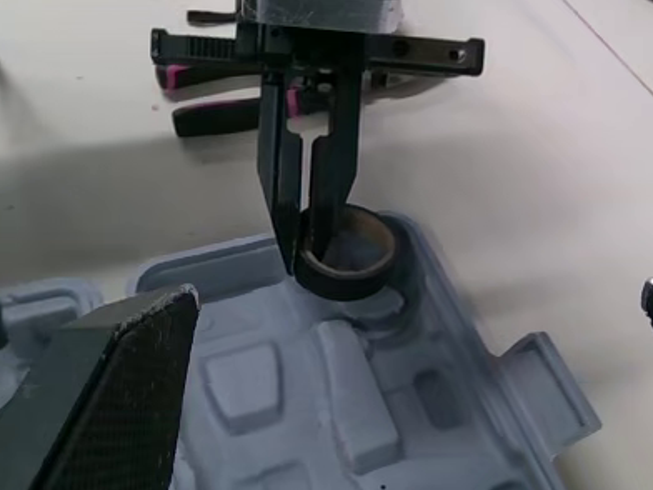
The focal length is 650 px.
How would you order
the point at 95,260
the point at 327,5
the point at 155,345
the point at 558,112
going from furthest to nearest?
the point at 558,112 > the point at 95,260 > the point at 327,5 > the point at 155,345

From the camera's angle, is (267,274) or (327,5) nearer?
(327,5)

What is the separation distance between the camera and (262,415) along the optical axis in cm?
23.3

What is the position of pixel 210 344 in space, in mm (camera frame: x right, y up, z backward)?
(-44, -38, -251)

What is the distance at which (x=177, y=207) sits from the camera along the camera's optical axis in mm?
302

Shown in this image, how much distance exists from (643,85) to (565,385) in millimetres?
252

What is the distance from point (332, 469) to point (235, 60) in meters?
0.143

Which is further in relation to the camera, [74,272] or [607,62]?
[607,62]

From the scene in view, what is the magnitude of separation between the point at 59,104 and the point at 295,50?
18.6cm

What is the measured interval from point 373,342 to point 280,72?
0.351 ft

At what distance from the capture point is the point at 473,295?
27.9 cm

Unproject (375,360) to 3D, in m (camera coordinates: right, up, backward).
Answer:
(0.019, -0.044, -0.249)

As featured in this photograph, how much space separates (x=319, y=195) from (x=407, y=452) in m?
0.096

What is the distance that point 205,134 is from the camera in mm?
332

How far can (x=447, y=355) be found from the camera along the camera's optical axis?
0.250m

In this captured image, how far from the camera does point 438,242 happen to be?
0.296 meters

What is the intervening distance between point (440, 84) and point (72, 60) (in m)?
0.205

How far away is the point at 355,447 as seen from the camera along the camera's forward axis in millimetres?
222

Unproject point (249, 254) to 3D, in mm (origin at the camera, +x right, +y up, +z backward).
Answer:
(-31, -4, -268)

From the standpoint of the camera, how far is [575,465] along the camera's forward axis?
0.755 feet

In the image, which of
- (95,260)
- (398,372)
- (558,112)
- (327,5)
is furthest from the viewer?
(558,112)

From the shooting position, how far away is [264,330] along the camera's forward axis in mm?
256

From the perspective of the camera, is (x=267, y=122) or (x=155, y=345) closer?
(x=155, y=345)
